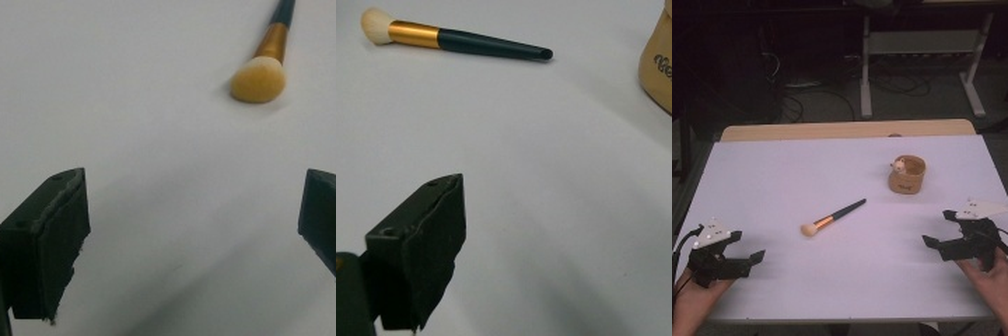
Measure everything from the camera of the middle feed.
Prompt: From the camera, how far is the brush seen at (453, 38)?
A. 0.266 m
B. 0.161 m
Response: A

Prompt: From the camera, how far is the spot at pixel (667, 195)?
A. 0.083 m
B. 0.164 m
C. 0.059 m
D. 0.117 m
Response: B

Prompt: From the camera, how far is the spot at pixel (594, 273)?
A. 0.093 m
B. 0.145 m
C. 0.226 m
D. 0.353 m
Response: B

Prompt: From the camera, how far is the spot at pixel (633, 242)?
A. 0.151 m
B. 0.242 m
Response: A

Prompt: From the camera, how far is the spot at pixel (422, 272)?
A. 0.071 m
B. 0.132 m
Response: A

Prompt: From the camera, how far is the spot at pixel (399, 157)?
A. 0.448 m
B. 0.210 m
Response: B

